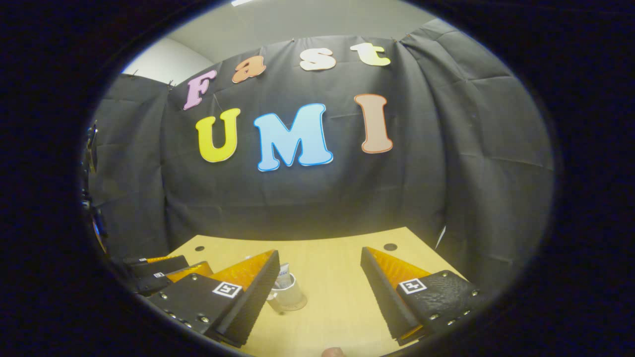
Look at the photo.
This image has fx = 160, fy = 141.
Operator: From the camera, how far is point <376, 68> (cm)?
Robot: 56.4 cm
Operator: From the camera, how far is point <375, 204> (cm)?
Robot: 65.6 cm
Operator: From the camera, how far is point <271, 146> (cm)?
Robot: 68.2 cm
